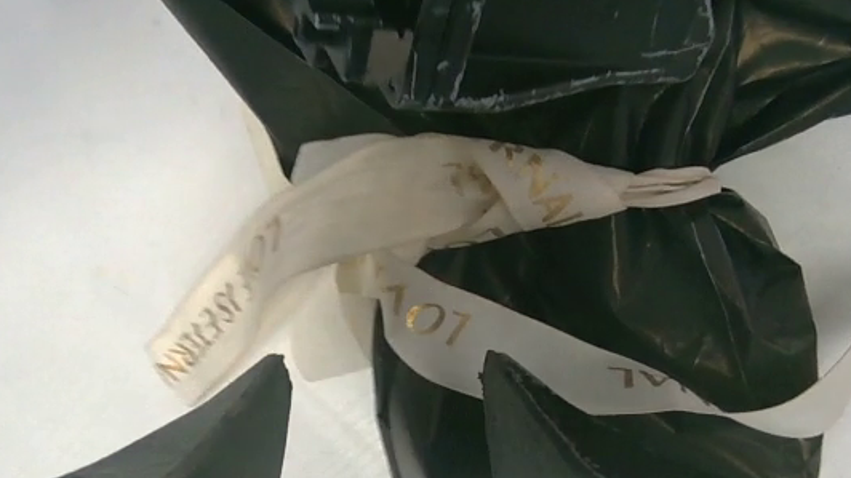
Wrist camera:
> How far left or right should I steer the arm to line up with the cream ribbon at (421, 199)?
Right: 0.9 centimeters.
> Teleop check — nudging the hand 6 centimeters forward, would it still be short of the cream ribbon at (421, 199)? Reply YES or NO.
NO.
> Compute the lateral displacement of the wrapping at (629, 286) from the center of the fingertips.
Right: 6.6 centimeters.
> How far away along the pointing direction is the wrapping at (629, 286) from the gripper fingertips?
2.8 centimeters.
